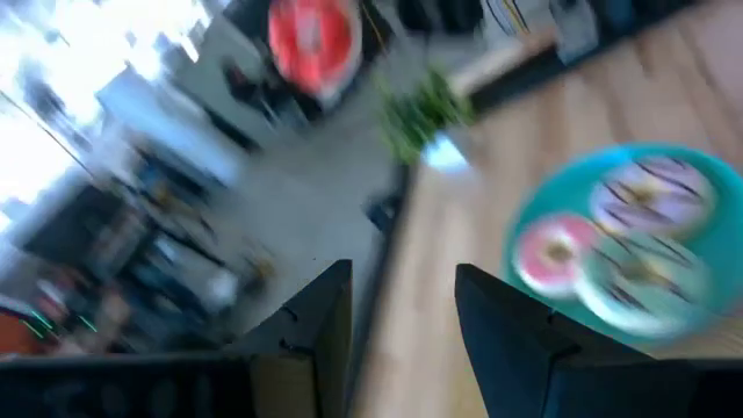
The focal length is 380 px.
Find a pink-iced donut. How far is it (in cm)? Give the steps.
Pixel: (553, 243)
Edge pixels: (535, 290), (567, 214)
Apparent span = sqrt((567 - 535)^2 + (290 - 214)^2) = 82 px
Physical span: about 8.0 cm
Distance = focal length * physical span / apparent span = 380 * 8.0 / 82 = 37.1 cm
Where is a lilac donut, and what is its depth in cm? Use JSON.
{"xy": [654, 196], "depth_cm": 30.7}
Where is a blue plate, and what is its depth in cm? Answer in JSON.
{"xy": [563, 192], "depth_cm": 39.6}
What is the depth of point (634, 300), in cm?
26.3
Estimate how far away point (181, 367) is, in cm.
3.5
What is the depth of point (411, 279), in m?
0.521
